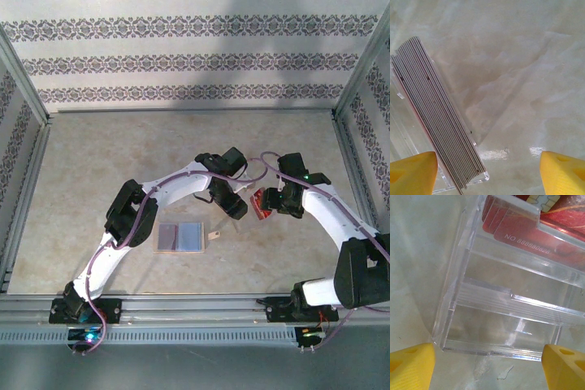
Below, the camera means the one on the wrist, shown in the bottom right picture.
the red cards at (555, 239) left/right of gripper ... Right
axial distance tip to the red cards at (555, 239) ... 0.012 m
